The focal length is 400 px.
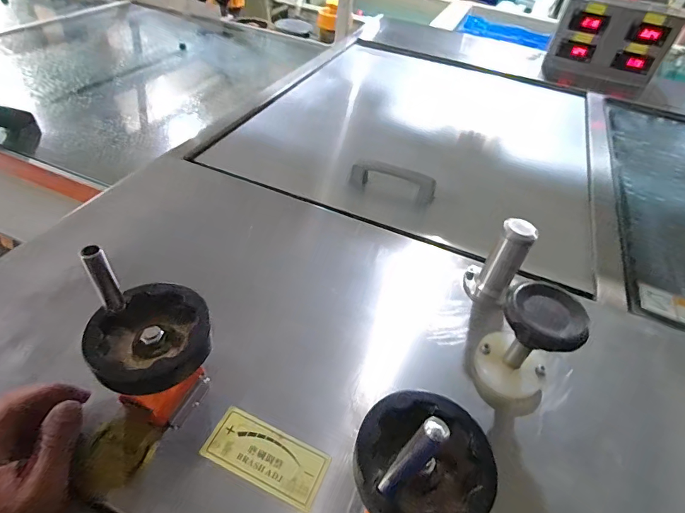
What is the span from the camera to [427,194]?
65.9 cm

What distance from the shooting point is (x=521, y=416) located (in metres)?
0.406

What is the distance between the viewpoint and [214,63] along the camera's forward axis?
1.406m

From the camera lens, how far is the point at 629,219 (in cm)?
67.7

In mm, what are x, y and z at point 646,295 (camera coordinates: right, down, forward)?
(419, 54, 552)

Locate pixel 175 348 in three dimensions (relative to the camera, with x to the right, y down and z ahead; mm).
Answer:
(-142, 79, 340)

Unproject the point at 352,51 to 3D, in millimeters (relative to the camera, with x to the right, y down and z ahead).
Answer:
(28, -596, 1164)

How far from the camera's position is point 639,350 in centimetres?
47.6

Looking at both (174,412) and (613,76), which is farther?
(613,76)

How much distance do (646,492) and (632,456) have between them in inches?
1.22

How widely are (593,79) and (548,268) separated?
0.907 metres

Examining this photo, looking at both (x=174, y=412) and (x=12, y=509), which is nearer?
(x=12, y=509)

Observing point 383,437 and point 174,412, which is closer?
point 383,437

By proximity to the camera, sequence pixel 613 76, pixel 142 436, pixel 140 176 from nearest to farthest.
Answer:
pixel 142 436 < pixel 140 176 < pixel 613 76

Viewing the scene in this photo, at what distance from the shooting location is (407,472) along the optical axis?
24.3 centimetres

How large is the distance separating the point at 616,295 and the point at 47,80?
4.334 feet

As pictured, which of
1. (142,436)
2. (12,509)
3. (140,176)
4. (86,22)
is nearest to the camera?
(12,509)

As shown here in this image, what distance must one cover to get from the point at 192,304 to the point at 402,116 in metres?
0.848

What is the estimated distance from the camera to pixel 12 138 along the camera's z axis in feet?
2.592

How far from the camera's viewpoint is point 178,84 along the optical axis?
1.286 meters

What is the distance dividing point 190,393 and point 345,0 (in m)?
1.306

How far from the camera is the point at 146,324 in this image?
350mm

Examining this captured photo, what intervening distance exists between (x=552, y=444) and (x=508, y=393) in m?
0.059
